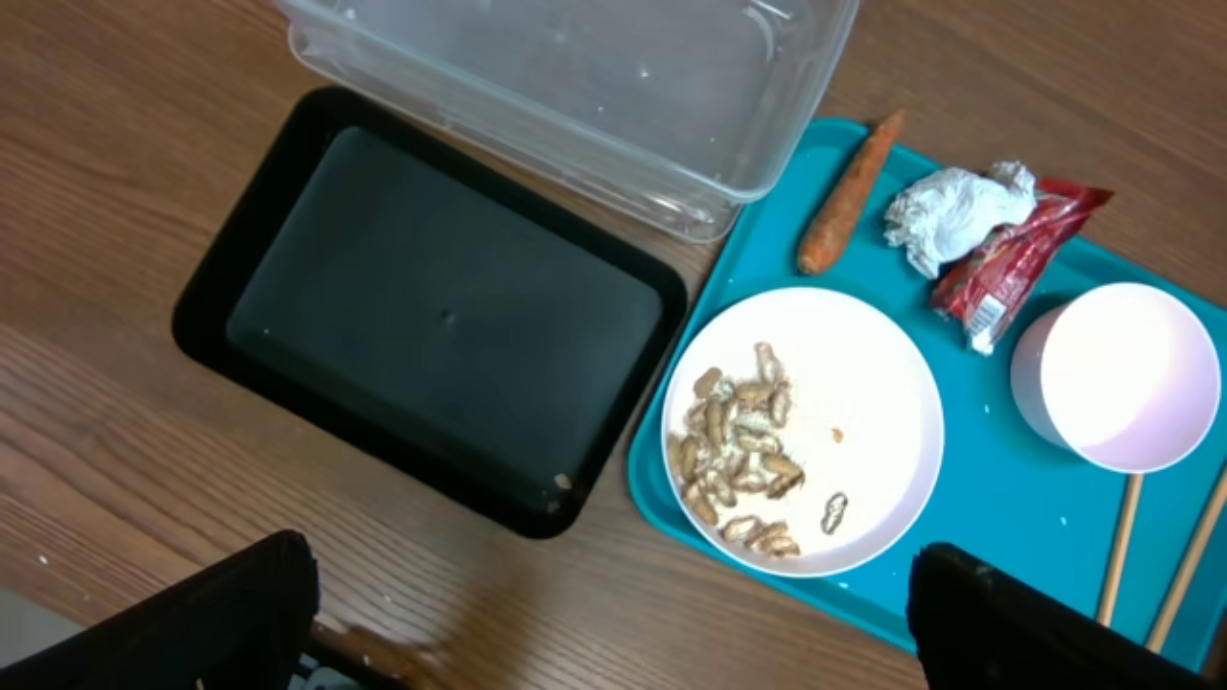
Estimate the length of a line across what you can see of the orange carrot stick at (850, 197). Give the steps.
True span ≈ 12.6 cm
Opposite edges: (805, 273), (903, 109)
Span in the image = √((903 − 805)² + (273 − 109)²) = 191 px
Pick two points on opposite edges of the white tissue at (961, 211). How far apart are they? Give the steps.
True span ≈ 5.2 cm
Opposite edges: (937, 173), (981, 241)
Span in the image = √((981 − 937)² + (241 − 173)²) = 81 px
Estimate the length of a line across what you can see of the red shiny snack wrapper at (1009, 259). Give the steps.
True span ≈ 12.2 cm
Opposite edges: (961, 322), (1069, 182)
Span in the image = √((1069 − 961)² + (322 − 182)²) = 177 px
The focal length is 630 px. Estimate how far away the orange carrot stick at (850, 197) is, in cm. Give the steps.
Depth = focal length × true span ÷ span in the image = 630 × 12.6 ÷ 191 = 41.6 cm
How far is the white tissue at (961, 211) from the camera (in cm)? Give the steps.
Depth = focal length × true span ÷ span in the image = 630 × 5.2 ÷ 81 = 40.4 cm
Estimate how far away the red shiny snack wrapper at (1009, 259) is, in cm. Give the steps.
Depth = focal length × true span ÷ span in the image = 630 × 12.2 ÷ 177 = 43.4 cm
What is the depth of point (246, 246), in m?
0.396
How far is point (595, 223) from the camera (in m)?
0.418
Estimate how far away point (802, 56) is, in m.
0.394
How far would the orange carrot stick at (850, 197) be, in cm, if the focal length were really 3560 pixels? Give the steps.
Depth = focal length × true span ÷ span in the image = 3560 × 12.6 ÷ 191 = 234.8 cm
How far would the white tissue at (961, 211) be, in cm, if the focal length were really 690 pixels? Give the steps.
Depth = focal length × true span ÷ span in the image = 690 × 5.2 ÷ 81 = 44.3 cm
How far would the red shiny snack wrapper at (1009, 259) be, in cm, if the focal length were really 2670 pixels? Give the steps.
Depth = focal length × true span ÷ span in the image = 2670 × 12.2 ÷ 177 = 184.0 cm
